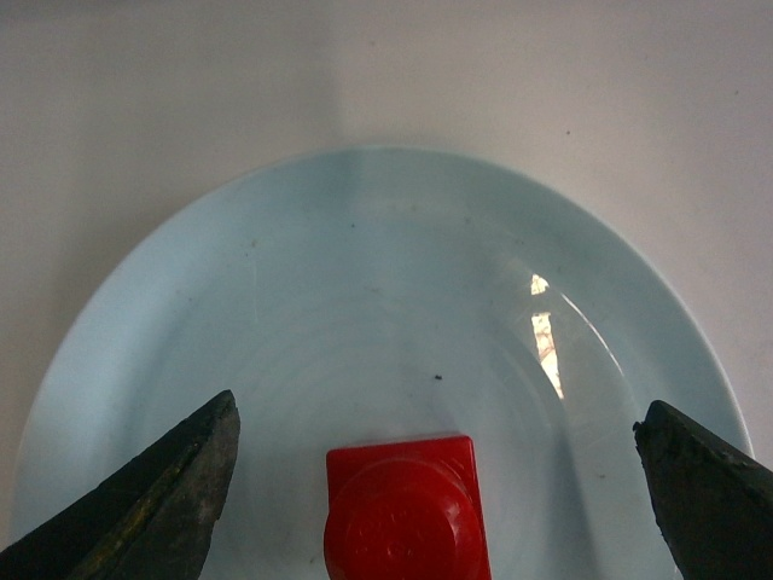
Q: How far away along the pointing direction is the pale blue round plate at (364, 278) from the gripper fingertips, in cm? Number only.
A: 5.3
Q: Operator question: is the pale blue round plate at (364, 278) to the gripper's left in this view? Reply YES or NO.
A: YES.
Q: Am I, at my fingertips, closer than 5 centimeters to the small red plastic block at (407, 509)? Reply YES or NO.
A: YES.
